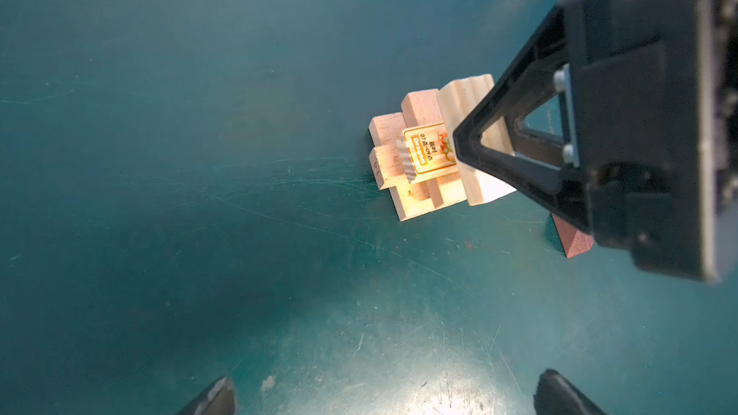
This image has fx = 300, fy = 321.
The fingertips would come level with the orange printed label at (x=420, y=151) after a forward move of 4.3 in.
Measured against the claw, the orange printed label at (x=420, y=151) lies right.
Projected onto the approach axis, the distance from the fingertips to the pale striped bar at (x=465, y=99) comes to 3.7 in.
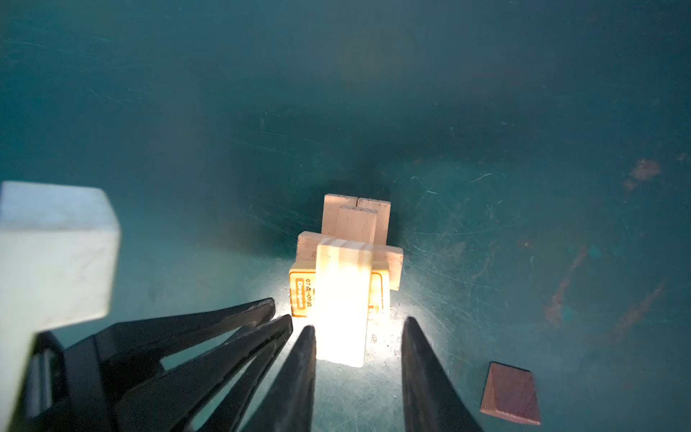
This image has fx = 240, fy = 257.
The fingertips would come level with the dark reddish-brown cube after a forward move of 1.3 in.
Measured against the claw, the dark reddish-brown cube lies right.
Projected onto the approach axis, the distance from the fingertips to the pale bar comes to 1.0 in.
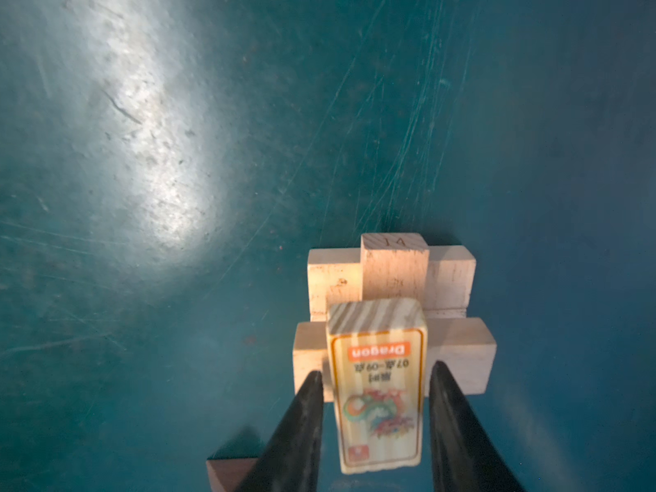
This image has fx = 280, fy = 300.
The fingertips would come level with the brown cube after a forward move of 1.1 in.
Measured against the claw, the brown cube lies left.
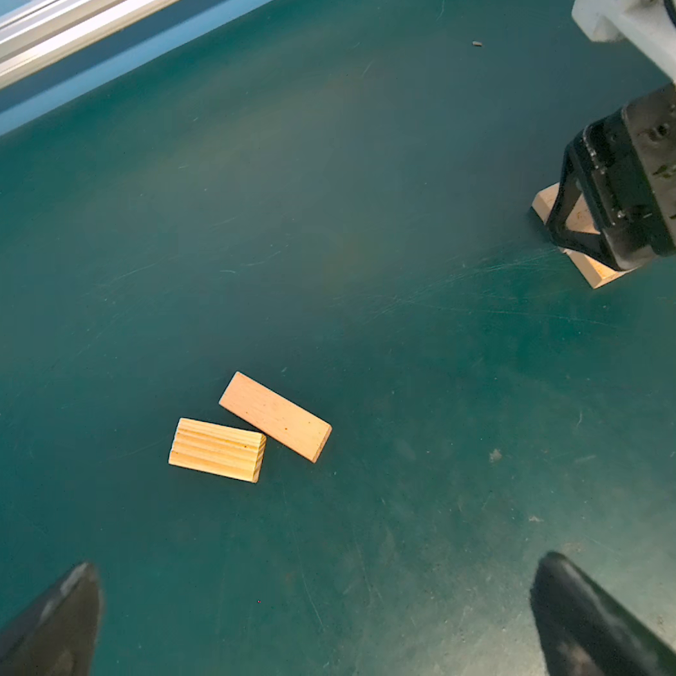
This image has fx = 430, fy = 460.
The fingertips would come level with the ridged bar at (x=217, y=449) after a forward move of 6.5 in.
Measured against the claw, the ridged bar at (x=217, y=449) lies left.
